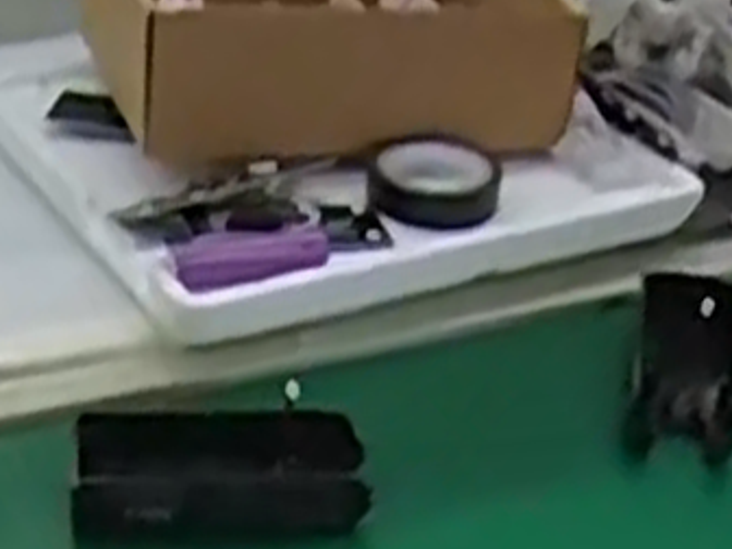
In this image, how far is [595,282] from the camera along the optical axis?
74.1 cm

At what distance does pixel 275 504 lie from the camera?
60.5 cm

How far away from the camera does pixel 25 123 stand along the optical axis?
78.6 cm

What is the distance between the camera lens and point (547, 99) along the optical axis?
0.779m

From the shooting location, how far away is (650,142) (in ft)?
2.614

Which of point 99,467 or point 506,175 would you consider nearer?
point 99,467

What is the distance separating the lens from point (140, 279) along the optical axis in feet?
2.268

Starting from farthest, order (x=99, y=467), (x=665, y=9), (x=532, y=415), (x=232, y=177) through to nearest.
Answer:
(x=665, y=9), (x=232, y=177), (x=532, y=415), (x=99, y=467)

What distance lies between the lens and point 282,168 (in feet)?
2.459

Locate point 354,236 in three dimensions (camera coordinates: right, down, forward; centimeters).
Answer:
(-0.5, -1.6, 72.4)

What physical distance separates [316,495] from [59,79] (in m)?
0.324

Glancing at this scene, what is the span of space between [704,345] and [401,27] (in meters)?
0.192

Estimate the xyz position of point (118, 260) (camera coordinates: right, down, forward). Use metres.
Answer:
(-0.105, -0.006, 0.713)

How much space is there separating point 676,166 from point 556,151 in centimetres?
5.4

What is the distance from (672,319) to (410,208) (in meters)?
0.124

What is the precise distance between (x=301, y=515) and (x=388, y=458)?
0.148 ft

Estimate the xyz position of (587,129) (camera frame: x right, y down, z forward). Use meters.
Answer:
(0.101, -0.067, 0.786)

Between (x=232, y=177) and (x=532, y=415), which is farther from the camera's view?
(x=232, y=177)

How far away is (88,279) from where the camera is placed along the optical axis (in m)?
0.711

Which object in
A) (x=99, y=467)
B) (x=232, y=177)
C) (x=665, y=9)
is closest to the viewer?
(x=99, y=467)

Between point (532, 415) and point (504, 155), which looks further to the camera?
point (504, 155)

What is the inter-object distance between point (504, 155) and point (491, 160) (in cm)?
3.1

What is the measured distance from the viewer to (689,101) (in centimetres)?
83.7
